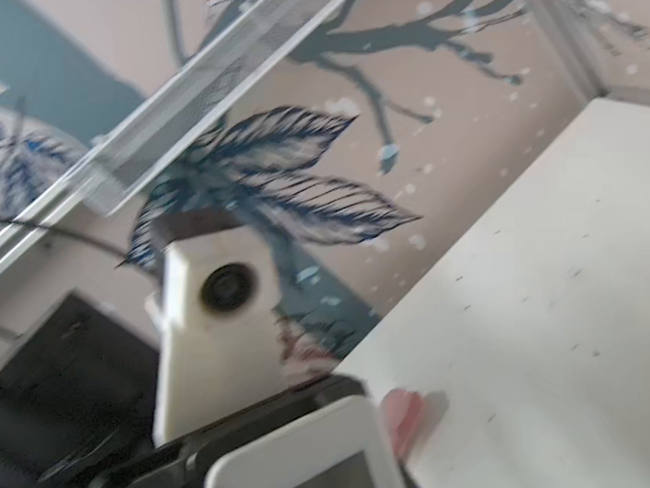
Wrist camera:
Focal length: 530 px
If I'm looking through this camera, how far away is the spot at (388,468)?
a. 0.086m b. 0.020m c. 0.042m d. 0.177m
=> d
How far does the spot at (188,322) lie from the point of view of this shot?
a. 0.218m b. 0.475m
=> a
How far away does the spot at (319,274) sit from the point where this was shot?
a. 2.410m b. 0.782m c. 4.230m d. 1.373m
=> b
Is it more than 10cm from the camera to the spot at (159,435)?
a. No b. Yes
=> b
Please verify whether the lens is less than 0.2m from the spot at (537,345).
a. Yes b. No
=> b
